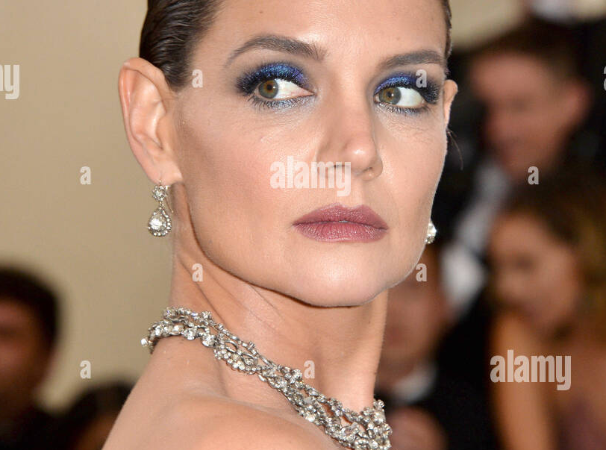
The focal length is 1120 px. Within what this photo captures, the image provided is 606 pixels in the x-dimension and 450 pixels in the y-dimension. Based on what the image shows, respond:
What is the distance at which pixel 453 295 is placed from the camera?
4.06 m

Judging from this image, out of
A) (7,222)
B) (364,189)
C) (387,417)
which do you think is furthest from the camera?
(7,222)

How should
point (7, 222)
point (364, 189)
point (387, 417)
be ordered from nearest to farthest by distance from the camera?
point (364, 189)
point (387, 417)
point (7, 222)

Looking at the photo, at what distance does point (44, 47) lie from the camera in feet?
16.7

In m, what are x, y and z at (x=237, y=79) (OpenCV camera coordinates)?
(-0.08, -0.18, 1.40)

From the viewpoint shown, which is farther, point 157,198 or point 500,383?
point 500,383

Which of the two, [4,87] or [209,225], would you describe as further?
[4,87]

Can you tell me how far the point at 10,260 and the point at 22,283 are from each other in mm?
119

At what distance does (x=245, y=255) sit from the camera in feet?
4.62

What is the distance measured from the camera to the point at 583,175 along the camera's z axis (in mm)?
3958

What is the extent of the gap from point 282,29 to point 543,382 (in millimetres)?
2875

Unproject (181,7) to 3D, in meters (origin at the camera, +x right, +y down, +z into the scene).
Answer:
(-0.16, -0.28, 1.47)

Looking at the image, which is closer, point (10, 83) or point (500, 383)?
point (500, 383)

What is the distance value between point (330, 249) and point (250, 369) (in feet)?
0.64

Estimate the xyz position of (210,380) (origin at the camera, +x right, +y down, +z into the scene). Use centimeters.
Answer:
(-11, 19, 136)

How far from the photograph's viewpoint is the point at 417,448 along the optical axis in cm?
381

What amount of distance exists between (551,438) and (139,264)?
196 centimetres

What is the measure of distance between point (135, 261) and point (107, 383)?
2.25ft

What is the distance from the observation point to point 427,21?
1463mm

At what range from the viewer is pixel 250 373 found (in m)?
1.44

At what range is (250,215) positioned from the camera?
4.58ft

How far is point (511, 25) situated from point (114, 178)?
1.82m

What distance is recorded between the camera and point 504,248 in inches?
160
